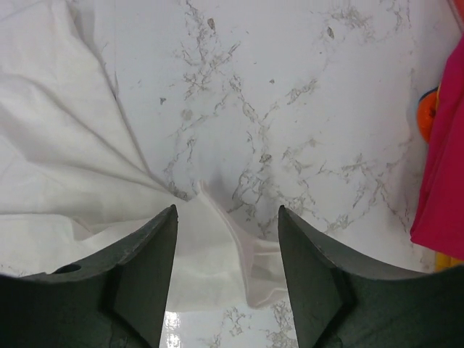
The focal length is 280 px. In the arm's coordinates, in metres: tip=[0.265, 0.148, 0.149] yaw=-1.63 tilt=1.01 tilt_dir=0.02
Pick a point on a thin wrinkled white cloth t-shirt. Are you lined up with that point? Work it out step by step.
Thin wrinkled white cloth t-shirt: at (77, 188)
Going straight down, the gripper lands at: (246, 213)
Offset right in the image ~ -0.181 m
Offset up in the image ~ 0.027 m
Image right, in the arm's axes = (cos(yaw), sin(yaw)) = (cos(-1.63), sin(-1.63)) = (-0.059, -0.998)
Image up, in the arm's axes = (-sin(yaw), cos(yaw)) = (0.998, -0.059)
Move = offset right * image right + offset up * image up = -0.181 * (-0.059, -0.998) + 0.027 * (0.998, -0.059) = (0.038, 0.179) m
Goal = tip + move = (0.265, 0.148) + (0.038, 0.179) = (0.303, 0.327) m
Distance to move = sqrt(0.038**2 + 0.179**2) = 0.183 m
Lined up (within 0.02 m)? 0.183 >= 0.02, so no
